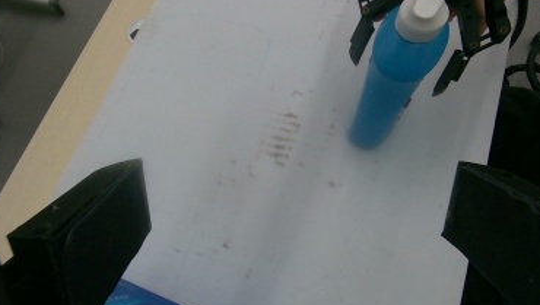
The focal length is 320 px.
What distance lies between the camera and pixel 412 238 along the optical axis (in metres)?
0.354

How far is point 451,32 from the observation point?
43.4cm

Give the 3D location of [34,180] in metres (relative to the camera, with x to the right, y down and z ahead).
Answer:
(-0.334, 0.039, 0.438)

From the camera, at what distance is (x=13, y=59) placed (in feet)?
4.402

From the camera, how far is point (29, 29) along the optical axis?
1385 mm

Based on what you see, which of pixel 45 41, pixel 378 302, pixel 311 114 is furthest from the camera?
pixel 45 41

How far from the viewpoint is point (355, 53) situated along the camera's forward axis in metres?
0.312

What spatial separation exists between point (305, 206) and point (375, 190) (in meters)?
0.085

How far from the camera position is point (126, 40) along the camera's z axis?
50.3cm

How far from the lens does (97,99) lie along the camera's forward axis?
1.548 feet

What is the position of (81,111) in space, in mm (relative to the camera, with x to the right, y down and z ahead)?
(-283, -61, 468)

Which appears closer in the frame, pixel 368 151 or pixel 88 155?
pixel 368 151

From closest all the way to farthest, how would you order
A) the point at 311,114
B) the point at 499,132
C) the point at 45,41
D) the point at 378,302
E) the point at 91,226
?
the point at 91,226
the point at 378,302
the point at 311,114
the point at 499,132
the point at 45,41

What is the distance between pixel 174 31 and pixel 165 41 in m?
0.021

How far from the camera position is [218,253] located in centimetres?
36.7

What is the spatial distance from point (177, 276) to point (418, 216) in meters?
0.286

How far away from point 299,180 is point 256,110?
11.1 cm

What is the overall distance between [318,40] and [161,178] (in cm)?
28.5

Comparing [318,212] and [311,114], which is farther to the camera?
[311,114]

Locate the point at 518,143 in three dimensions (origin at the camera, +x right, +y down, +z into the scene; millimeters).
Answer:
(349, -12, 448)

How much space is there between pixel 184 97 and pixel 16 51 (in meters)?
1.388

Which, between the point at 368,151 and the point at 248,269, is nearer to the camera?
the point at 248,269

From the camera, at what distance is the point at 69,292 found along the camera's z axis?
0.192 ft
